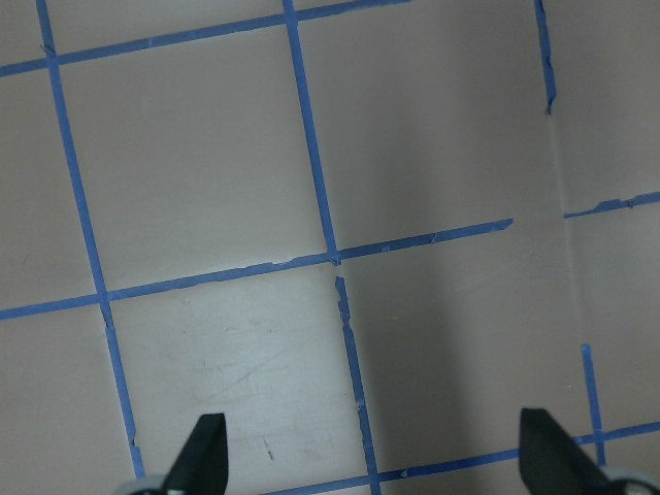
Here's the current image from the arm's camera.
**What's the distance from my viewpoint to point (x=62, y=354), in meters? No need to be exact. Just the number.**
0.49

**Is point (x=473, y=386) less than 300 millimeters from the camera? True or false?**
False

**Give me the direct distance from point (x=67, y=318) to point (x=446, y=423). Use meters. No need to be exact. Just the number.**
0.40

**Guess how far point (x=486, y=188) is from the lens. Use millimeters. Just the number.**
479

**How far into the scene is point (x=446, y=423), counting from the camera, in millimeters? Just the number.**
500

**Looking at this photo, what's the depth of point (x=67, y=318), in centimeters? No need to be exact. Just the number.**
48

